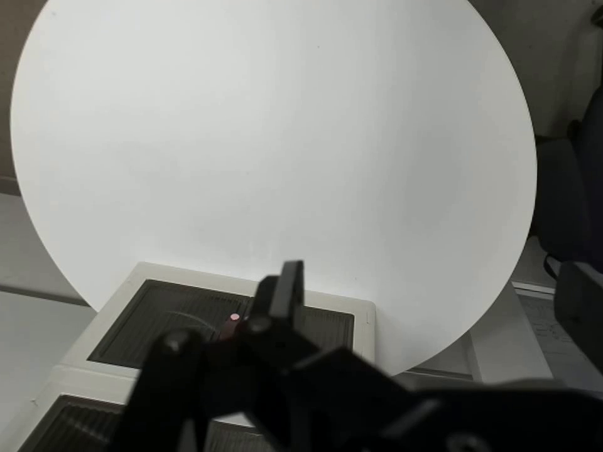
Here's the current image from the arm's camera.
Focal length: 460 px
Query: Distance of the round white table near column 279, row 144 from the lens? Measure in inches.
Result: roughly 30.5 in
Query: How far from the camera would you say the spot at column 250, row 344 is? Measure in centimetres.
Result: roughly 11.0 cm
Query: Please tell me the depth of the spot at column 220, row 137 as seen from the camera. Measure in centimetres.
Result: roughly 78.4 cm
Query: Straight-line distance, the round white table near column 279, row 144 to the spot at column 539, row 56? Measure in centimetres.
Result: roughly 94.0 cm
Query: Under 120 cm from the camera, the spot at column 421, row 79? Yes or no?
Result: yes
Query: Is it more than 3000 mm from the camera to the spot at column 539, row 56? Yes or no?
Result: no
